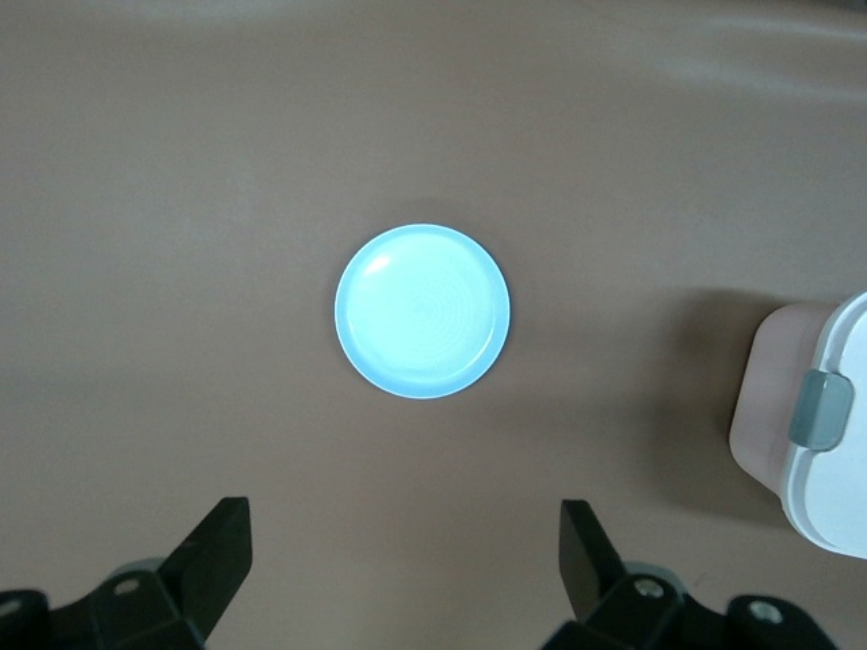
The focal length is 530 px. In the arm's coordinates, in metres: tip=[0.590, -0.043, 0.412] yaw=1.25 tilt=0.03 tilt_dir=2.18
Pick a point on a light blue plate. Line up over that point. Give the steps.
Light blue plate: at (423, 294)
Where the gripper would land: (422, 363)
Gap right in the image ~ 0.002 m
Gap up in the image ~ 0.076 m
Image right, in the arm's axes = (cos(yaw), sin(yaw)) = (cos(1.25), sin(1.25)) = (0.315, 0.949)
Image up, in the arm's axes = (-sin(yaw), cos(yaw)) = (-0.949, 0.315)
Move = gap right * image right + gap up * image up = 0.002 * (0.315, 0.949) + 0.076 * (-0.949, 0.315) = (-0.071, 0.026) m
Target = tip + move = (0.590, -0.043) + (-0.071, 0.026) = (0.519, -0.017) m
Length of the move = sqrt((-0.071)**2 + 0.026**2) = 0.076 m
Lined up already (within 0.02 m)? 0.076 >= 0.02, so no
